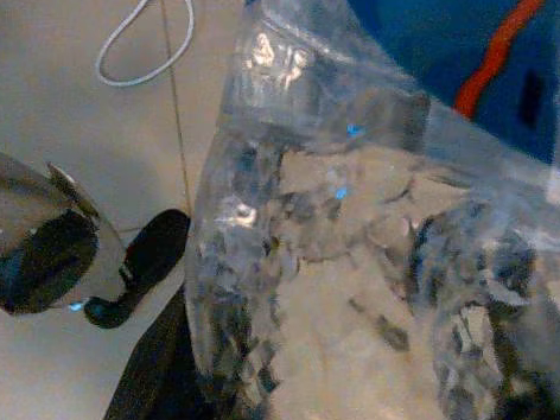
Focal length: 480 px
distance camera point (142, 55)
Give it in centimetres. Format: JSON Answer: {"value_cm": 72.9}
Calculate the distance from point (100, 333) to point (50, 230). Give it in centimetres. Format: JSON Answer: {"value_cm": 34.8}
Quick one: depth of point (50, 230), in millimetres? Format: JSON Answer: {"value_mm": 336}
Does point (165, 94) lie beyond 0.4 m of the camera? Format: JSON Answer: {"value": true}
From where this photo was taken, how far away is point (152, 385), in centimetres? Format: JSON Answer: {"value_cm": 6.9}
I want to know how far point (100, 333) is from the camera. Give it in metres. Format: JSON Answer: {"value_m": 0.642}
